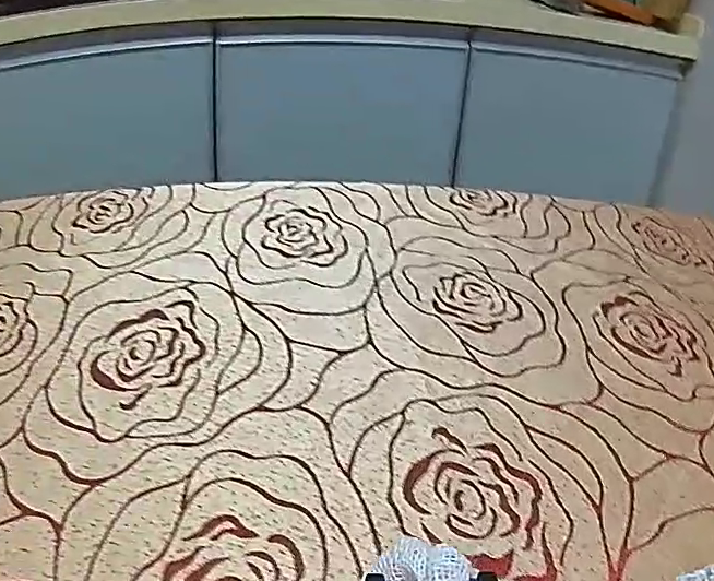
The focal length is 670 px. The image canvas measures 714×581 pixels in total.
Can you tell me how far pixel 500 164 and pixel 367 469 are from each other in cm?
86.9

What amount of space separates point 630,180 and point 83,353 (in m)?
1.014

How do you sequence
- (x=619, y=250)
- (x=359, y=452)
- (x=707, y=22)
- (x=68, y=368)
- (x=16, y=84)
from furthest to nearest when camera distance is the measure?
1. (x=707, y=22)
2. (x=16, y=84)
3. (x=619, y=250)
4. (x=68, y=368)
5. (x=359, y=452)

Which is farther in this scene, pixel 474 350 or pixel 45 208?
pixel 45 208

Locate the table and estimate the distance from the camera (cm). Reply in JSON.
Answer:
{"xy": [96, 386], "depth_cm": 27.9}

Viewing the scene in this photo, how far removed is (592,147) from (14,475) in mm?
1013

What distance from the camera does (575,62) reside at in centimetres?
97.0

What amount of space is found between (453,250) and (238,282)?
5.23 inches

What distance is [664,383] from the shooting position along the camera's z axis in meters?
0.300

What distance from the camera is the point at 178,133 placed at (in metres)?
0.929

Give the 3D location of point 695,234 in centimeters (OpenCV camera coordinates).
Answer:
(25.8, -5.3, 47.4)

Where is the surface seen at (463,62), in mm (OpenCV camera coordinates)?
(148, -341, 949)

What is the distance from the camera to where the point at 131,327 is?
31.9cm

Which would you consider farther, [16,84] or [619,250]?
[16,84]

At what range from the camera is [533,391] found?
288 millimetres

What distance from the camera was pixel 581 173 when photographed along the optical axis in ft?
3.504

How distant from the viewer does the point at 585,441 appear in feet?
0.856

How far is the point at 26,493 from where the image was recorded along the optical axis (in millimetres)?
224
